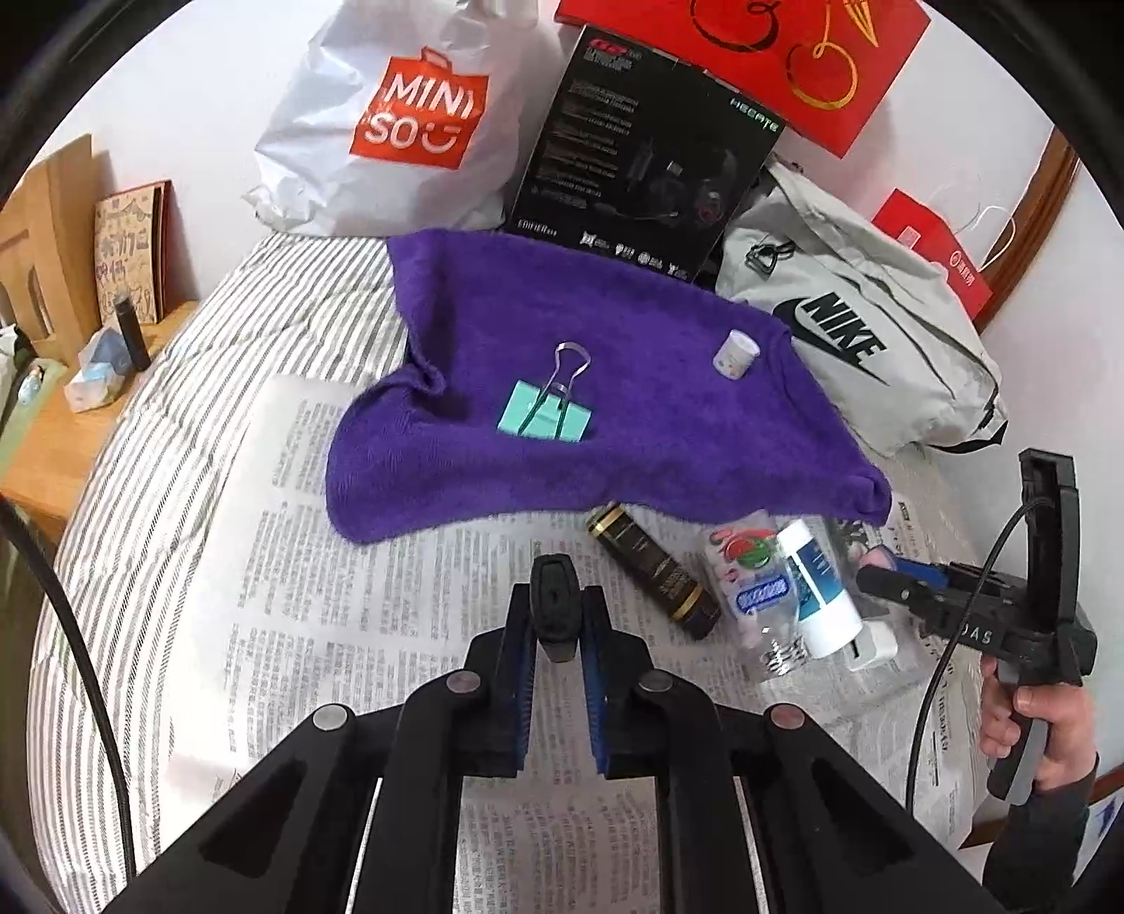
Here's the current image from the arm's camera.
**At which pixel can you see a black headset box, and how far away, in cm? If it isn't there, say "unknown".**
(647, 155), 30.1 cm

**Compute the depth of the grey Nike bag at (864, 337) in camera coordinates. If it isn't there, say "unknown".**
33.4 cm

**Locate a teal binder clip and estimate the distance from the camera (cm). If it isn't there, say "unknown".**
(544, 415), 21.5 cm

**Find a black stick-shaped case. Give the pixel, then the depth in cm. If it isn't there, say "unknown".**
(554, 604), 11.1 cm

